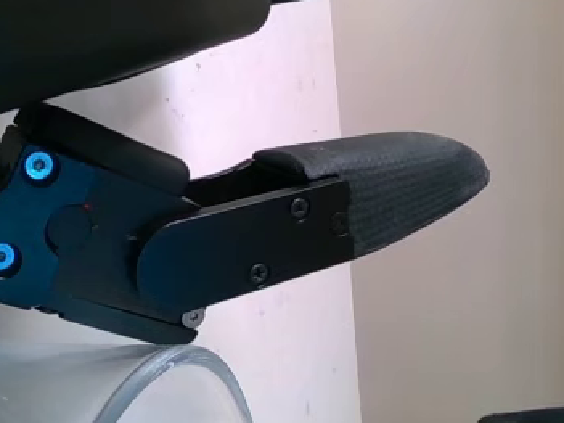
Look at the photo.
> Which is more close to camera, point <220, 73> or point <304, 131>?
point <220, 73>
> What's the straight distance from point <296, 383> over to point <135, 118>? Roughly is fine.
approx. 218 millimeters
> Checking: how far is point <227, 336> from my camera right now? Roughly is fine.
approx. 264 millimeters
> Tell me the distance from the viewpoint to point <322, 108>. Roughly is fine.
approx. 431 millimeters
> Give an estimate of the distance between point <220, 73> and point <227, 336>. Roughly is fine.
approx. 109 millimeters
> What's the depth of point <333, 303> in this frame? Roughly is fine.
approx. 460 millimeters
